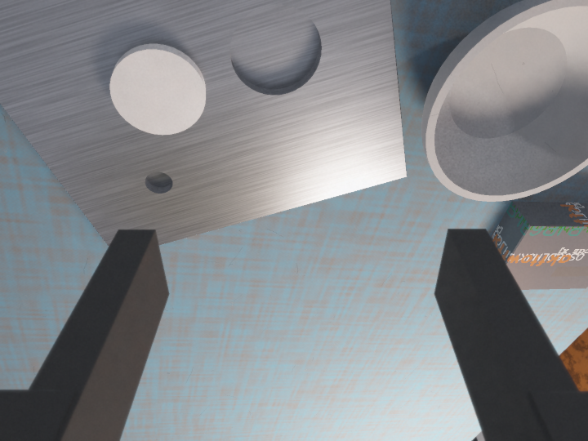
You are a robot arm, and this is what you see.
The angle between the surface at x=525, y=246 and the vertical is 90°.
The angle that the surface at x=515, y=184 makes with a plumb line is 10°.
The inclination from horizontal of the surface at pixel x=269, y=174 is 0°.
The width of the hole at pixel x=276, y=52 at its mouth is 5 centimetres.
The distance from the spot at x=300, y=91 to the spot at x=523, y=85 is 14 centimetres.
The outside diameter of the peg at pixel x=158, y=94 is 5 centimetres.
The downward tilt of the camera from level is 47°.
